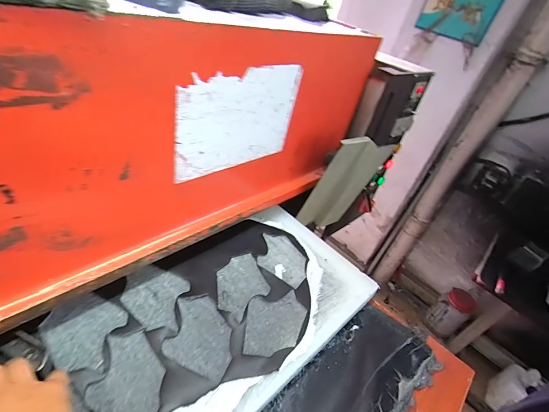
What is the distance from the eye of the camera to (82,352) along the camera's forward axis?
426mm

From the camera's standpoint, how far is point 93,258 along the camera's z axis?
0.49 meters

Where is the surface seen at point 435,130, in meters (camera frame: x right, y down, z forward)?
(0.726, -0.343, 1.423)

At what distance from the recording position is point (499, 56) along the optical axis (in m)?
1.22

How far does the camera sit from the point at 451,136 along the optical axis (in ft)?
4.93

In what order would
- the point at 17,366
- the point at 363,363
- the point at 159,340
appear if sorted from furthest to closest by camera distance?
1. the point at 363,363
2. the point at 159,340
3. the point at 17,366

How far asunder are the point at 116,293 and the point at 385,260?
6.009ft

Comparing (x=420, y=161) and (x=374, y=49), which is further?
(x=420, y=161)

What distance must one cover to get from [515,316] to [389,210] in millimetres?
768

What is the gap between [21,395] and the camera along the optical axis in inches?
11.54

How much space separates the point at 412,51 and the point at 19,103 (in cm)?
145.6

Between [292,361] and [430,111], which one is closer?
[292,361]

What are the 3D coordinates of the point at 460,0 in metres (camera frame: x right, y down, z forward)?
(0.677, -0.746, 1.147)

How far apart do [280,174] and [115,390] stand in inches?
18.35

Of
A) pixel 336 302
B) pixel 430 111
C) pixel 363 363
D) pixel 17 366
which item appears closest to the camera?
pixel 17 366

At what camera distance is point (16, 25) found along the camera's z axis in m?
0.26

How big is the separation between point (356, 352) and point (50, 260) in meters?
0.51

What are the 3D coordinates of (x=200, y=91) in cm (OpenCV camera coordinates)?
(-9.8, -15.3, 41.9)

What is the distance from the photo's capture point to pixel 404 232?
1.87 metres

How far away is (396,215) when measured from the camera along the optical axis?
5.919 feet

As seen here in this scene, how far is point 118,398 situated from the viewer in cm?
39.6

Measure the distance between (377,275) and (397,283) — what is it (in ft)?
0.53
